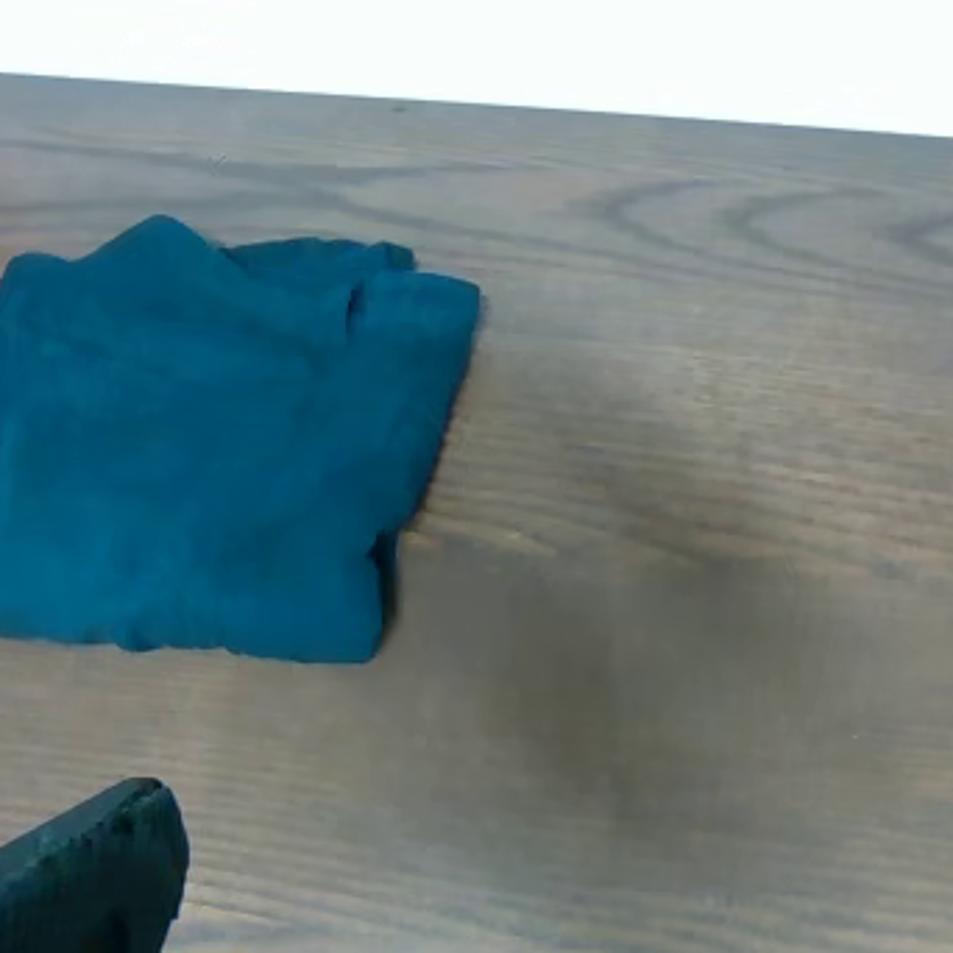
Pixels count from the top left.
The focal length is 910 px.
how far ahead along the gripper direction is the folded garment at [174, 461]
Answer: ~0.324 meters
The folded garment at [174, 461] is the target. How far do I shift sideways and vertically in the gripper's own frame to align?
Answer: left: 0.209 meters, down: 0.099 meters
